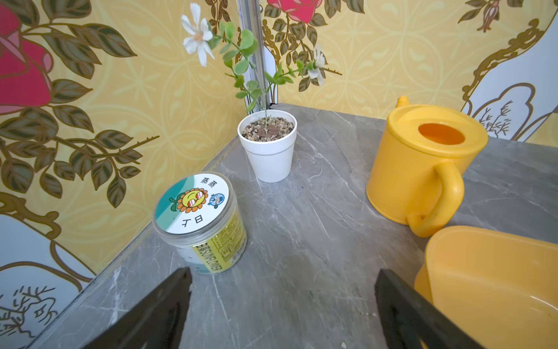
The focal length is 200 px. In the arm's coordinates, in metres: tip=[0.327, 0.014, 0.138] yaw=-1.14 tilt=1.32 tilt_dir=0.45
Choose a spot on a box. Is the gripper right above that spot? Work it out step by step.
Box: pixel (483, 272)
Going straight down, the gripper lands at: (290, 339)
Gap right in the picture: about 0.199 m
Gap up in the picture: about 0.045 m
Picture right, in the arm's axes = (cos(yaw), sin(yaw)) = (cos(-1.14), sin(-1.14)) = (0.418, -0.909)
Picture up, in the arm's axes = (-sin(yaw), cos(yaw)) = (0.909, 0.418)
Move = gap right * picture right + gap up * picture up = 0.199 * (0.418, -0.909) + 0.045 * (0.909, 0.418) = (0.124, -0.162) m
Target = tip + move = (0.327, 0.014) + (0.124, -0.162) = (0.451, -0.148) m
Length of the move = sqrt(0.124^2 + (-0.162)^2) = 0.204 m
Lined up (within 0.02 m)? 0.204 >= 0.02, so no
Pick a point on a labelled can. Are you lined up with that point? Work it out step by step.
Labelled can: pixel (199, 220)
Going straight down, the gripper lands at: (290, 339)
Gap right in the picture: about -0.077 m
Gap up in the picture: about 0.069 m
Picture right, in the arm's axes = (cos(yaw), sin(yaw)) = (cos(-1.14), sin(-1.14)) = (0.418, -0.909)
Picture up, in the arm's axes = (-sin(yaw), cos(yaw)) = (0.909, 0.418)
Move = gap right * picture right + gap up * picture up = -0.077 * (0.418, -0.909) + 0.069 * (0.909, 0.418) = (0.031, 0.099) m
Target = tip + move = (0.327, 0.014) + (0.031, 0.099) = (0.358, 0.113) m
Length of the move = sqrt(0.031^2 + 0.099^2) = 0.104 m
Lined up (within 0.02 m)? 0.104 >= 0.02, so no
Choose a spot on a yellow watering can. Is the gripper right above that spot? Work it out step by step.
Yellow watering can: pixel (419, 163)
Going straight down, the gripper lands at: (290, 339)
Gap right in the picture: about 0.139 m
Gap up in the picture: about 0.114 m
Picture right, in the arm's axes = (cos(yaw), sin(yaw)) = (cos(-1.14), sin(-1.14)) = (0.418, -0.909)
Picture up, in the arm's axes = (-sin(yaw), cos(yaw)) = (0.909, 0.418)
Move = gap right * picture right + gap up * picture up = 0.139 * (0.418, -0.909) + 0.114 * (0.909, 0.418) = (0.162, -0.079) m
Target = tip + move = (0.327, 0.014) + (0.162, -0.079) = (0.489, -0.065) m
Length of the move = sqrt(0.162^2 + (-0.079)^2) = 0.180 m
Lined up (within 0.02 m)? 0.180 >= 0.02, so no
